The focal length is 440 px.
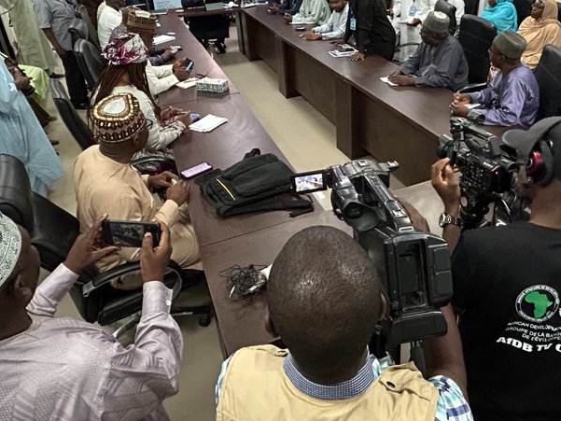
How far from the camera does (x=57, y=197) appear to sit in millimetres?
3882

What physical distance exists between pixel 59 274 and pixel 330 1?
166 inches

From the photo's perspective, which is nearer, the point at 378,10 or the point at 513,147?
the point at 513,147

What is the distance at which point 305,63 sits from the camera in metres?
4.74

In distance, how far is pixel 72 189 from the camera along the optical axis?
12.9 feet

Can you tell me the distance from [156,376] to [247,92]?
4.71 m

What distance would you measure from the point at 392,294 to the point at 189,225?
4.95ft

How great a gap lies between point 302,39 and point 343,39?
1.53 feet

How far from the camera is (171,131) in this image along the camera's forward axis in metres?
2.76

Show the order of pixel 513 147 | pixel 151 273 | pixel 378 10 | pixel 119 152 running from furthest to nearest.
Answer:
pixel 378 10, pixel 119 152, pixel 151 273, pixel 513 147

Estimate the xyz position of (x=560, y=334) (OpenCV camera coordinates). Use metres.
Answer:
(0.62, 0.27, 0.95)

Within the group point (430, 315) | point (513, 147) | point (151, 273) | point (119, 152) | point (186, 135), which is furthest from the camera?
point (186, 135)

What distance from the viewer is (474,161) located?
1.12 m

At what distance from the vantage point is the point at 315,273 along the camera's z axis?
73 cm

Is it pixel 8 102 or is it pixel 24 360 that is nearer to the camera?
pixel 24 360

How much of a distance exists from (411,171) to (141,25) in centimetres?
257

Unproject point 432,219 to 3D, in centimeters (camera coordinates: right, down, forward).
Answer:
(70, 3, 195)

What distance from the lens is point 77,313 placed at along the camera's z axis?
116 inches

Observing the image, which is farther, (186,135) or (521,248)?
(186,135)

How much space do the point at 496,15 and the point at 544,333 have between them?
4.44 meters

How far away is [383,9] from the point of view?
3866mm

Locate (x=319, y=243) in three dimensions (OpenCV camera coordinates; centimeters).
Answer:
(7, 5, 77)

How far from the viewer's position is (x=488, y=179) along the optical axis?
3.52 ft
